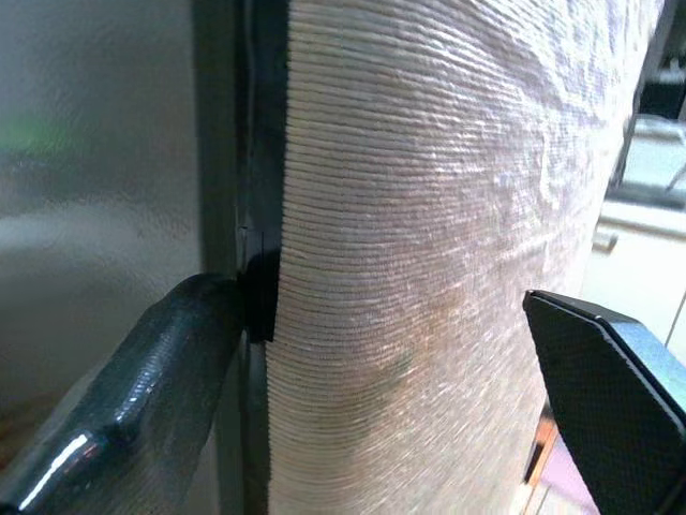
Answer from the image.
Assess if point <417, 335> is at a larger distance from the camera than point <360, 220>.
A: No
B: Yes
B: Yes
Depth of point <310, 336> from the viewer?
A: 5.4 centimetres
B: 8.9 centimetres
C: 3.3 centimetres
B: 8.9 centimetres
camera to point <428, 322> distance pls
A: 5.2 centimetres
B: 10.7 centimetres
B: 10.7 centimetres
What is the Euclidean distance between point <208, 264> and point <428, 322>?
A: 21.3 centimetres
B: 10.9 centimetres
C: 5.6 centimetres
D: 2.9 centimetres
C: 5.6 centimetres
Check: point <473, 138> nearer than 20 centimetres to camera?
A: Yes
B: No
A: Yes
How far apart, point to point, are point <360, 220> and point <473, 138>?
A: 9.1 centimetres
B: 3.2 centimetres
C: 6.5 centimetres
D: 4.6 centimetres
B: 3.2 centimetres
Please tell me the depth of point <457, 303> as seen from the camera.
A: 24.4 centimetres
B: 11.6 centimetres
B: 11.6 centimetres
